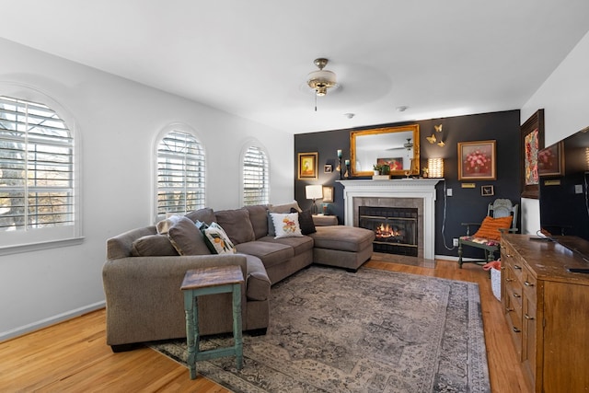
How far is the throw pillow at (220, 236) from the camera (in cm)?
261.7
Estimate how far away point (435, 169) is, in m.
4.672
